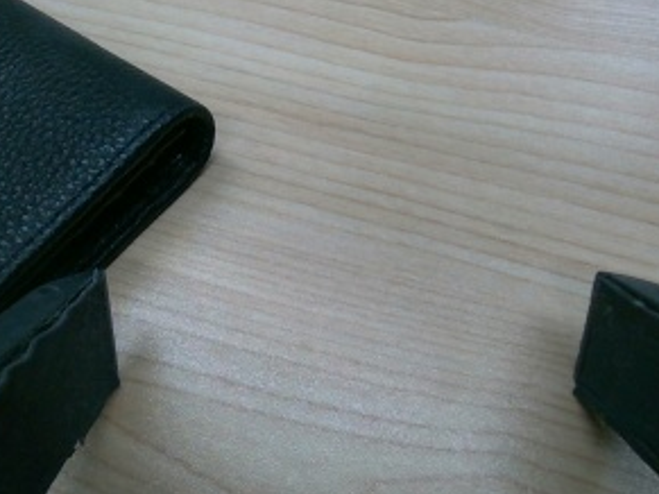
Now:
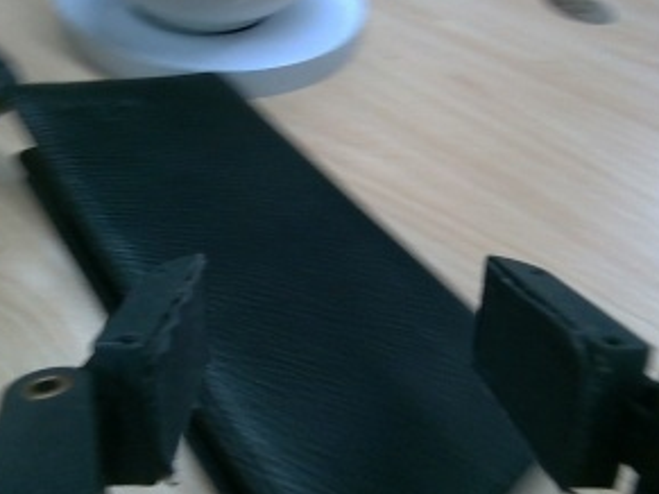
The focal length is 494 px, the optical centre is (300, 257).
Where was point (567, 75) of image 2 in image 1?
out of view
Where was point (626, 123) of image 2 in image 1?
out of view
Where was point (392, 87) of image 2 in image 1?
out of view
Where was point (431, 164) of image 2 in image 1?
out of view
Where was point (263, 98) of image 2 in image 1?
out of view
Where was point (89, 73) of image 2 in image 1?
out of view
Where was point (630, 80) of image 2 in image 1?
out of view
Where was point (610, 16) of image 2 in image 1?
out of view
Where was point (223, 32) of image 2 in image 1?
out of view
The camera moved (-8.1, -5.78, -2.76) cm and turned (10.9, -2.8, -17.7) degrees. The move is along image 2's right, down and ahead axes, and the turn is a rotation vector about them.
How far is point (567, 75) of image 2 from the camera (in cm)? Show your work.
Same point in image 1: out of view, so can't triangulate
Depth ≈ 28.5 cm
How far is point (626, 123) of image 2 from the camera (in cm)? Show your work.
Same point in image 1: out of view, so can't triangulate
Depth ≈ 26.2 cm
